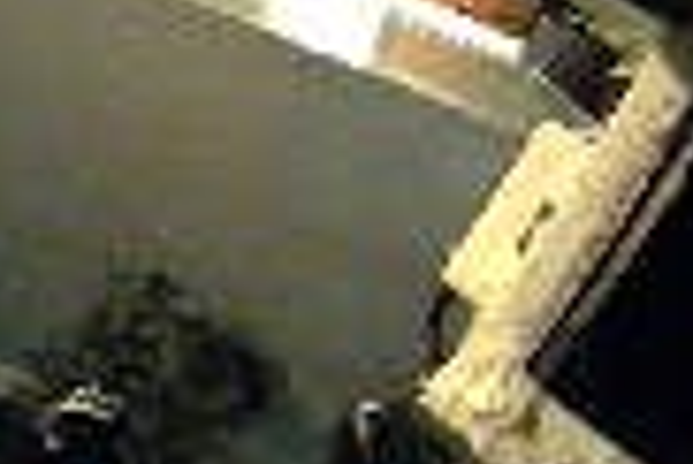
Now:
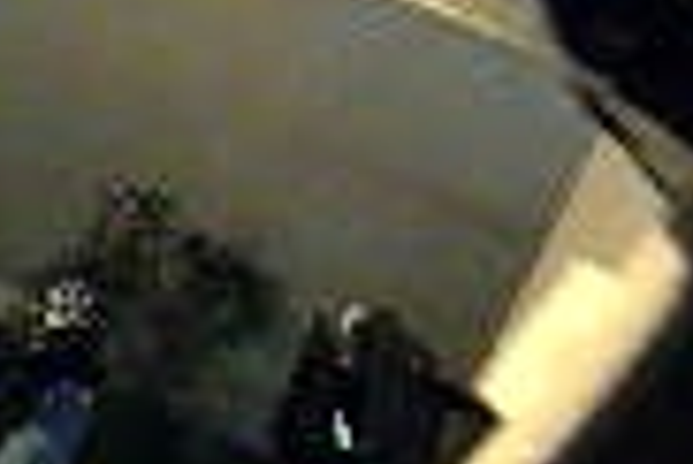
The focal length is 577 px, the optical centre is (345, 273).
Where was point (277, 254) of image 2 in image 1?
[278, 339]
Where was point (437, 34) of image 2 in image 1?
[435, 118]
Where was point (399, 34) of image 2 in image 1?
[397, 117]
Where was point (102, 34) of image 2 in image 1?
[110, 112]
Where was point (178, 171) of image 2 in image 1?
[180, 252]
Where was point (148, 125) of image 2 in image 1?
[153, 205]
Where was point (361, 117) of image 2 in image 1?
[366, 203]
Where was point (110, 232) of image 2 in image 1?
[113, 312]
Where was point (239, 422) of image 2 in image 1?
out of view
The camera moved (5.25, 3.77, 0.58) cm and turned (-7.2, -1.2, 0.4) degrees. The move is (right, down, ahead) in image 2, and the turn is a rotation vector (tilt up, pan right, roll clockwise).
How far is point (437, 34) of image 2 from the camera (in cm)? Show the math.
In image 1: (435, 118)
Lens distortion: too large to triangulate
Estimated depth ≈ 158.5 cm
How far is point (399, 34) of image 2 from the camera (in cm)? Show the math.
In image 1: (397, 117)
Lens distortion: too large to triangulate
Estimated depth ≈ 160.6 cm
